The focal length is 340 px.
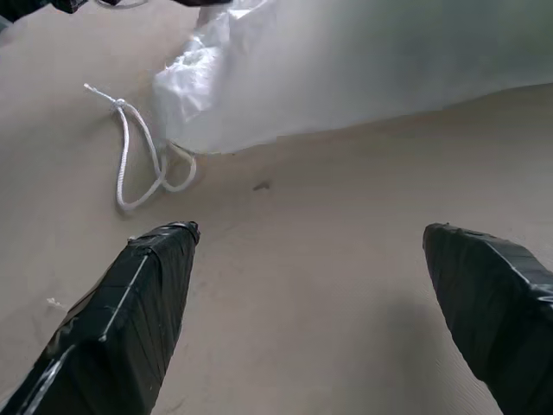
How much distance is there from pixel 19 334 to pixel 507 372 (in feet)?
0.61

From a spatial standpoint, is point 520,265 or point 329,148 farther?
point 329,148

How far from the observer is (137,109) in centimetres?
24.1

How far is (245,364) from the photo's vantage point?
112 mm

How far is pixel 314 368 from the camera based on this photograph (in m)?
0.10

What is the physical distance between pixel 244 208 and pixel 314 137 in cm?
4.9

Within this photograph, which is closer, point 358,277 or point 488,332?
point 488,332

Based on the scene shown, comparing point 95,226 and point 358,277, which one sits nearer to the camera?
point 358,277

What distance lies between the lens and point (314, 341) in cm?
10.9

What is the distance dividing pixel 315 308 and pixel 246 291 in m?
0.03

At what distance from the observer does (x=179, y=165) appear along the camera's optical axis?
189mm

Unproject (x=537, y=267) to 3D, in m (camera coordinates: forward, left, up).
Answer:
(0.064, -0.050, -0.011)

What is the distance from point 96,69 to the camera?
0.31 m

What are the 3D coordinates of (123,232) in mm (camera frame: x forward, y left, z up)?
(175, 77, -12)

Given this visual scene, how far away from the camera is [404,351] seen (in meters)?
0.09

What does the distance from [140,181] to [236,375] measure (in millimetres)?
125

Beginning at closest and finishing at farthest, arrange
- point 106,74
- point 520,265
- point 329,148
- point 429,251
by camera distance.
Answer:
point 520,265, point 429,251, point 329,148, point 106,74

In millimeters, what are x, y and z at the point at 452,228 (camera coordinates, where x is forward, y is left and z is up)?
(89, -47, -5)

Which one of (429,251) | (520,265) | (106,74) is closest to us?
(520,265)

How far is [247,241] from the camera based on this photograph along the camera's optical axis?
144 millimetres

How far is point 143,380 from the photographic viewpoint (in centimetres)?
6.2

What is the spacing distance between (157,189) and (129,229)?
26 millimetres

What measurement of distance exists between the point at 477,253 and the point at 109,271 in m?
0.08
